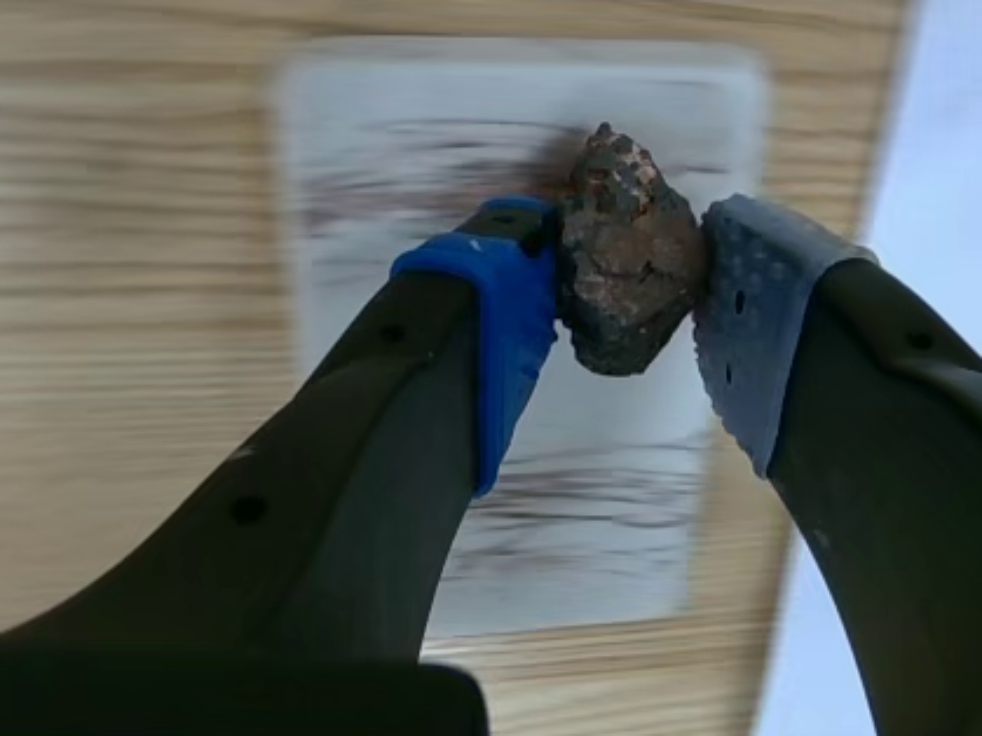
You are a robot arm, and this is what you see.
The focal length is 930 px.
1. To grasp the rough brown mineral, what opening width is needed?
0.023 m
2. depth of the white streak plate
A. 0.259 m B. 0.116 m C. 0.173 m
B
